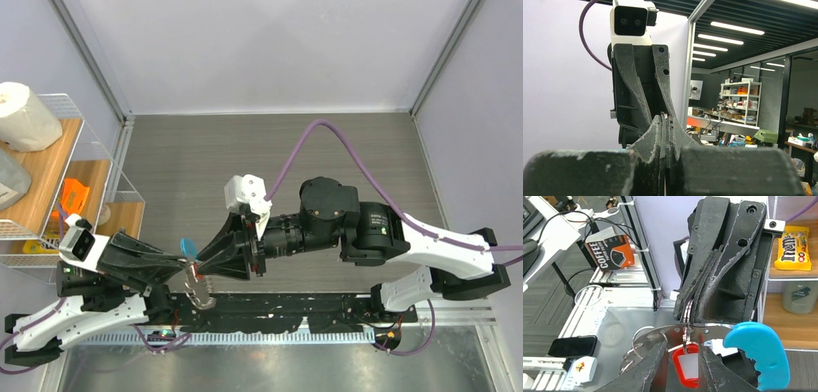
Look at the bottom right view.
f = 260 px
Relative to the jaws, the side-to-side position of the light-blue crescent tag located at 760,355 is 5.1 cm to the right.
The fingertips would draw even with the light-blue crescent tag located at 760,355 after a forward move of 1.0 cm.
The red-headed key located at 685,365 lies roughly 1.3 cm from the fingertips.
